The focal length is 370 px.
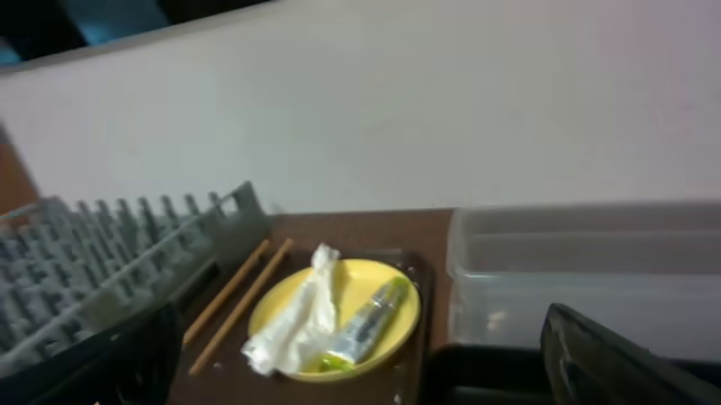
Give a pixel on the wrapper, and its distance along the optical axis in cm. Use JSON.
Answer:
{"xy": [366, 321], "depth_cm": 35.8}

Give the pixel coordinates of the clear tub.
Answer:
(586, 270)

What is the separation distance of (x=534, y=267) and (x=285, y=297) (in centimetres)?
28.5

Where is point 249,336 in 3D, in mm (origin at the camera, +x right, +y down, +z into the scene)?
(-120, 152, 406)

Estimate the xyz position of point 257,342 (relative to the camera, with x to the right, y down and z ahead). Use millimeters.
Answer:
(-96, 137, 351)

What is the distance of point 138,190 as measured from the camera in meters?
0.811

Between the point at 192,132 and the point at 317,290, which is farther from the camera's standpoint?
the point at 192,132

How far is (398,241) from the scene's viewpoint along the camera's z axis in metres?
0.552

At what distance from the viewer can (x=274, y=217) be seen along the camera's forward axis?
0.717 meters

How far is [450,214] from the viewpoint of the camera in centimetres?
60.1

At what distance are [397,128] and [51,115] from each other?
77.1 centimetres

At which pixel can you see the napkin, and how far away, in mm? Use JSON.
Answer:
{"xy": [300, 321], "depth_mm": 387}

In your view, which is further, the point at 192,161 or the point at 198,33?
the point at 192,161

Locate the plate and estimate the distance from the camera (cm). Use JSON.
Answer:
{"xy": [358, 282], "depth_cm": 45.2}

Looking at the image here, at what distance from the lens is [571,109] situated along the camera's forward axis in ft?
1.678

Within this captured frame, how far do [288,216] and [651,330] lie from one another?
0.572 meters

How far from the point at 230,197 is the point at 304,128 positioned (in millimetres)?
173

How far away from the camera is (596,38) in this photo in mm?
472

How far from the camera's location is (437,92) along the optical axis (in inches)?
21.84

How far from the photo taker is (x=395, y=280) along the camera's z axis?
0.415 metres

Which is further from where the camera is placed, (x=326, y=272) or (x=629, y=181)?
(x=629, y=181)
